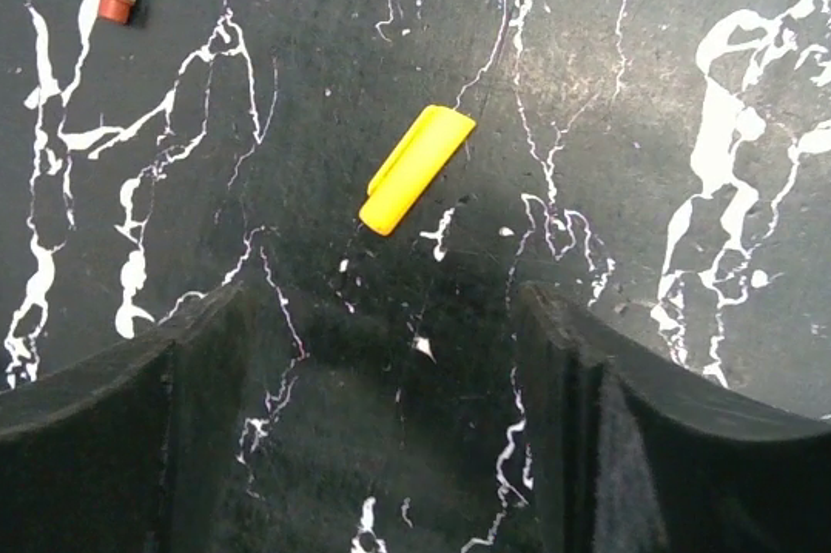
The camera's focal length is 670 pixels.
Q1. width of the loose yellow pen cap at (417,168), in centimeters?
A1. 1.6 centimeters

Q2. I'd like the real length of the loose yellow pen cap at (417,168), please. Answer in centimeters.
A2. 4.1 centimeters

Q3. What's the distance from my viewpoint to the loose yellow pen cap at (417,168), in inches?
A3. 7.5 inches

